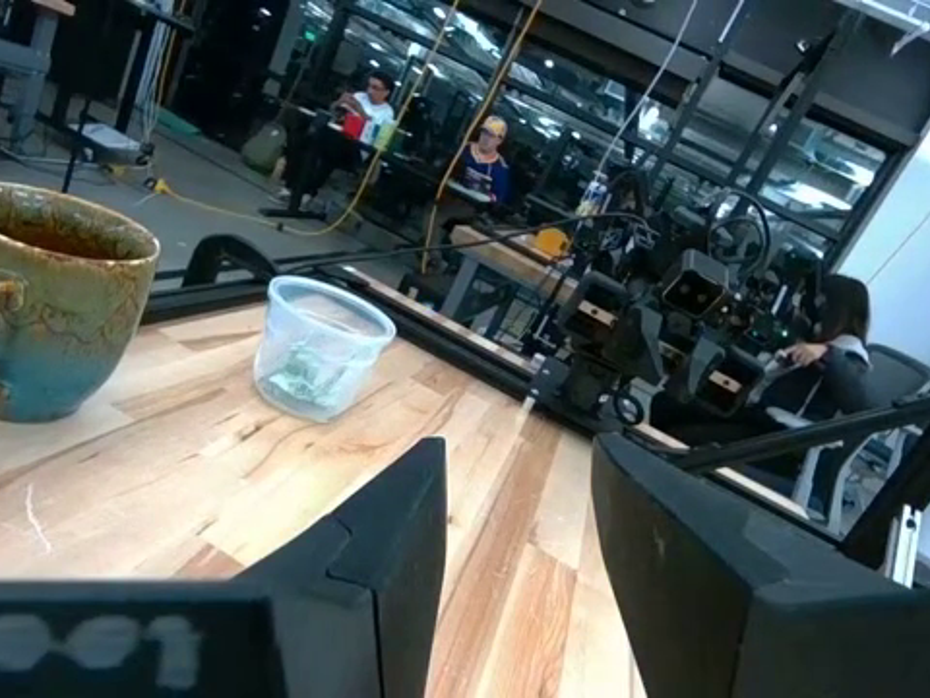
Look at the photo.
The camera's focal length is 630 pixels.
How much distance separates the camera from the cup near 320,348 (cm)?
47.6
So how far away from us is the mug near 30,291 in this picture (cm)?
30.3
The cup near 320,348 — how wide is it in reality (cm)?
9.2
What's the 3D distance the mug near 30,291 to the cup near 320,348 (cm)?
20.2
